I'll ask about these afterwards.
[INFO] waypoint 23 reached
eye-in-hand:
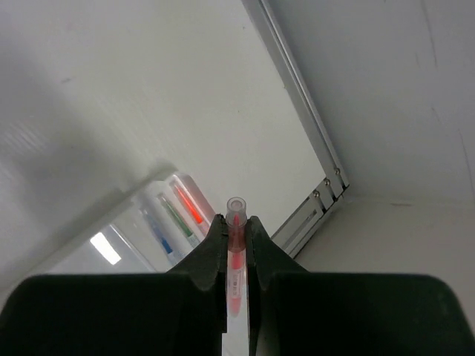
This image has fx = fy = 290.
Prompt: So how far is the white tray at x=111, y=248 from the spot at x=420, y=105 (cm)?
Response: 37.3cm.

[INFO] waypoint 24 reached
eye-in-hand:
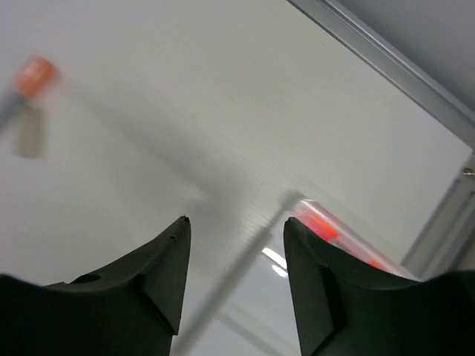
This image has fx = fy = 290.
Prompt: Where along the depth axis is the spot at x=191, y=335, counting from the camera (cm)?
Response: 31.5cm.

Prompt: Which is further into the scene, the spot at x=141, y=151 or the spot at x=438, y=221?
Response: The spot at x=438, y=221.

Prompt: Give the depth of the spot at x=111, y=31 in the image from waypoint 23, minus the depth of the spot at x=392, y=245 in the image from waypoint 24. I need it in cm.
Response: -8.6cm.

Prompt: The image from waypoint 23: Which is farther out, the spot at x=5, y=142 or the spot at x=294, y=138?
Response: The spot at x=294, y=138.

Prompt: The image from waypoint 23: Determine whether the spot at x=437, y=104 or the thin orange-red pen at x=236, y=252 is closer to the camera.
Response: The thin orange-red pen at x=236, y=252.

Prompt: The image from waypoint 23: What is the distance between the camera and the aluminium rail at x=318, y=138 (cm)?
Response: 45.2cm.

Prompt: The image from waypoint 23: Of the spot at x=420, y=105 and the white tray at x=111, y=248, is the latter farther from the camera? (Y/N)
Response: N.

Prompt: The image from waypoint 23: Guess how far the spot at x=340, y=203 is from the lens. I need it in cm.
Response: 49.5cm.

